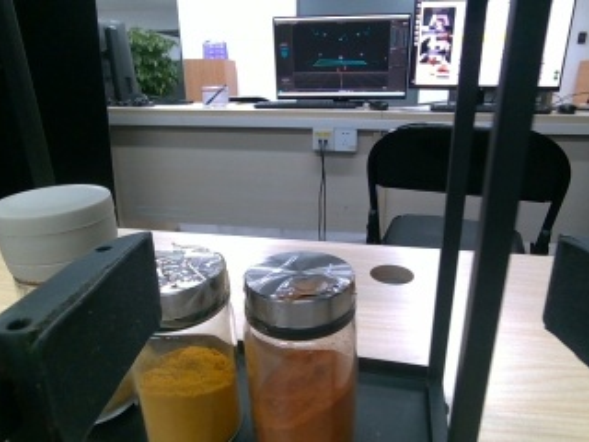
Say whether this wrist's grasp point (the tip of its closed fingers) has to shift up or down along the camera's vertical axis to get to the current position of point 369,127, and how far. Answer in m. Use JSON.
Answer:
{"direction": "up", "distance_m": 0.375}

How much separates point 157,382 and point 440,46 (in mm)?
1799

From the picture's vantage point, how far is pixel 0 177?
1.434 metres

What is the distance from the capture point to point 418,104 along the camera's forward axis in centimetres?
180.4

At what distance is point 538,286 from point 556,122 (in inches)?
48.75

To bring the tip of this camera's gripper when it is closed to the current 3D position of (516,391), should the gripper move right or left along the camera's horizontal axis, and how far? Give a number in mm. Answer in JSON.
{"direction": "right", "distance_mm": 156}

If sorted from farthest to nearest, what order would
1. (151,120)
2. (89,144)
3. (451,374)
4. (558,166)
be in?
(151,120) → (89,144) → (558,166) → (451,374)

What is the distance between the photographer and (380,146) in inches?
39.28

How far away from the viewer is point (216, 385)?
0.232m

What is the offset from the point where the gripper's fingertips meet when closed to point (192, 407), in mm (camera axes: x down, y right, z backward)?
(98, -71, -115)

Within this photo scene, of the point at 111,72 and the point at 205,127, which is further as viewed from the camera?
the point at 111,72

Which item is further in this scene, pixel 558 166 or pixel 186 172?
pixel 186 172

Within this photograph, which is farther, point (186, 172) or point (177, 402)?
point (186, 172)

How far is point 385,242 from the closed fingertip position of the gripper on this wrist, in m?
1.110

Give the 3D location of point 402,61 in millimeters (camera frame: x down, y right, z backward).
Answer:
(-717, 485, -1783)

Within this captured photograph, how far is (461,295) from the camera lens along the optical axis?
0.442 metres

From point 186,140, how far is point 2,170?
0.656 metres

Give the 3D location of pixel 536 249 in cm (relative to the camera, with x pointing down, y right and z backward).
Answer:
(7.4, 62.8, -101.0)

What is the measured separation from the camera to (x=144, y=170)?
5.993ft

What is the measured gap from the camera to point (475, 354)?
0.427ft

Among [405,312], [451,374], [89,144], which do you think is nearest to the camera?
[451,374]

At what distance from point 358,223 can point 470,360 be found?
5.242 ft

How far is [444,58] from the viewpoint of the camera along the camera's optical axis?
65.77 inches

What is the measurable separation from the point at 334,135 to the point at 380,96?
0.406 m

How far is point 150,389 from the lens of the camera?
22.3 centimetres

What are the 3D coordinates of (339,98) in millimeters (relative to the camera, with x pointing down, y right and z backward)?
(-578, 214, -1888)

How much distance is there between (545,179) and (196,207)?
4.544 feet
